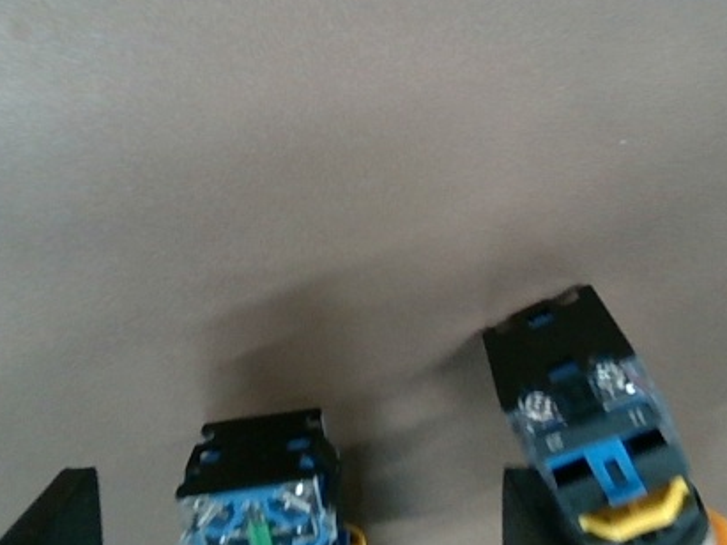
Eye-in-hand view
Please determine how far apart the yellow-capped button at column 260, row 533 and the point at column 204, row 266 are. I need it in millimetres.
63
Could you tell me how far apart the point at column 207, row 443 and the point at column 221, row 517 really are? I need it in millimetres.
21
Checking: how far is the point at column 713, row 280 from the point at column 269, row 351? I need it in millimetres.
110
